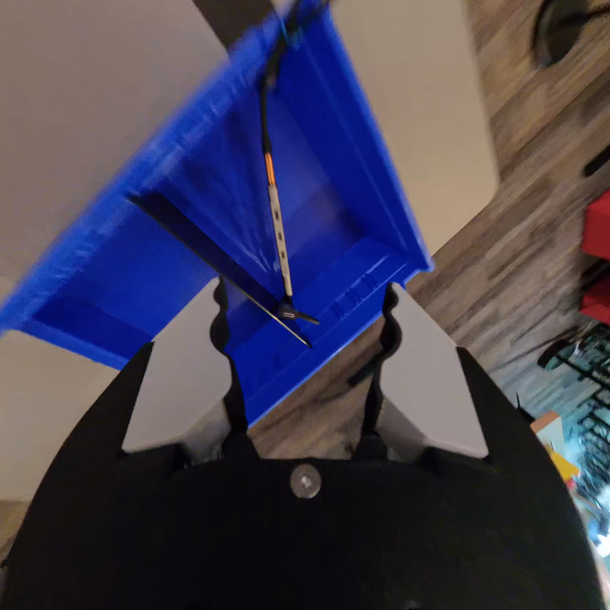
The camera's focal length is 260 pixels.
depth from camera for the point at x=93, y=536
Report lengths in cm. Roughly 4.5 centimetres.
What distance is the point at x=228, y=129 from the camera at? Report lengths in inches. Roughly 8.5 inches.
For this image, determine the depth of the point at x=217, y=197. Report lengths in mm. Roughly 240 millimetres.
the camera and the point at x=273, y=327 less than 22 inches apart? Yes.
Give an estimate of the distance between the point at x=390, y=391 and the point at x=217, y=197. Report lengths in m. Roughly 0.235 metres.
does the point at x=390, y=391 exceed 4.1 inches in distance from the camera No.
